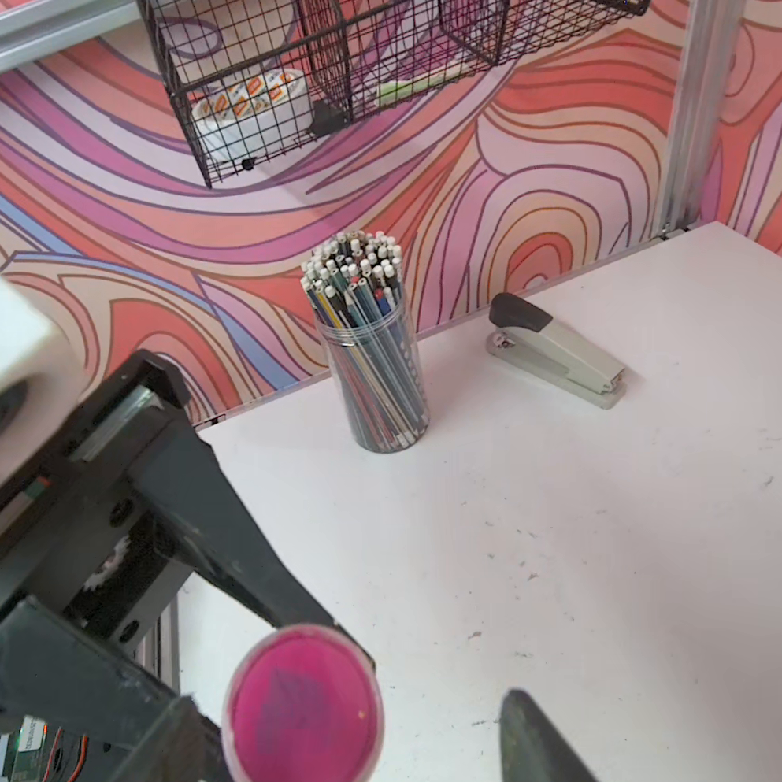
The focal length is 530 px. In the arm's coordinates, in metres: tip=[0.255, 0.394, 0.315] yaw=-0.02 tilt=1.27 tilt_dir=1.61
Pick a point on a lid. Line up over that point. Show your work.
Lid: pixel (303, 713)
Going straight down, the gripper lands at: (369, 745)
Error right in the image ~ -0.013 m
Error up in the image ~ 0.005 m
Image right, in the arm's axes = (cos(yaw), sin(yaw)) = (cos(-0.02), sin(-0.02)) = (1.000, -0.020)
Image up, in the arm's axes = (-sin(yaw), cos(yaw)) = (0.020, 1.000)
Move = error right * image right + error up * image up = -0.013 * (1.000, -0.020) + 0.005 * (0.020, 1.000) = (-0.013, 0.005) m
Goal = tip + move = (0.255, 0.394) + (-0.013, 0.005) = (0.242, 0.399) m
Length of the move = sqrt((-0.013)**2 + 0.005**2) = 0.014 m
Already lined up (within 0.02 m)? 0.014 < 0.02, so yes
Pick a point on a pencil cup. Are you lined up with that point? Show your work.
Pencil cup: pixel (372, 353)
Going straight down, the gripper lands at: (369, 745)
Error right in the image ~ -0.022 m
Error up in the image ~ 0.331 m
Image right, in the arm's axes = (cos(yaw), sin(yaw)) = (cos(-0.02), sin(-0.02)) = (1.000, -0.020)
Image up, in the arm's axes = (-sin(yaw), cos(yaw)) = (0.020, 1.000)
Move = error right * image right + error up * image up = -0.022 * (1.000, -0.020) + 0.331 * (0.020, 1.000) = (-0.015, 0.331) m
Goal = tip + move = (0.255, 0.394) + (-0.015, 0.331) = (0.240, 0.725) m
Length of the move = sqrt((-0.015)**2 + 0.331**2) = 0.331 m
Lined up (within 0.02 m)? 0.331 >= 0.02, so no
